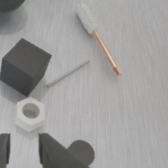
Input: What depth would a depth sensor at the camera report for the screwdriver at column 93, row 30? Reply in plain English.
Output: The screwdriver at column 93, row 30 appears at a camera distance of 32.0 cm.
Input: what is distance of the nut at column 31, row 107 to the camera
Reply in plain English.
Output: The camera depth at the nut at column 31, row 107 is 23.2 cm.
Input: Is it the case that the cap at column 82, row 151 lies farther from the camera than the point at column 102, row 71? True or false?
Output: False.
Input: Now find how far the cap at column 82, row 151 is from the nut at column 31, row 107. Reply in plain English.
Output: The 3D distance between the nut at column 31, row 107 and the cap at column 82, row 151 comes to 6.2 cm.
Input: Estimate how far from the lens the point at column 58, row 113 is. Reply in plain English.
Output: In this image, the depth of the point at column 58, row 113 is roughly 24.7 cm.
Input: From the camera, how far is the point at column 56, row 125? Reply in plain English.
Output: In camera coordinates, the point at column 56, row 125 has a depth of 23.8 cm.
